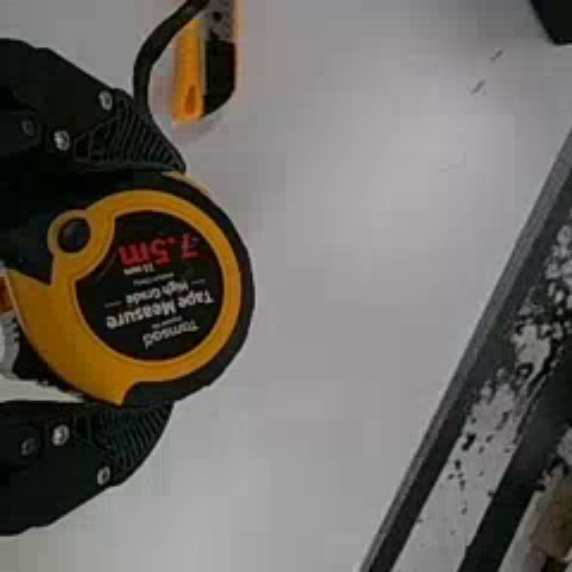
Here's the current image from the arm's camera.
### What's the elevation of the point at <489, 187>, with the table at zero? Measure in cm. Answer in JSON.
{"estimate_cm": 0.0}

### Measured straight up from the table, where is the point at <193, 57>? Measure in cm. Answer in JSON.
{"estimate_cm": 1.5}

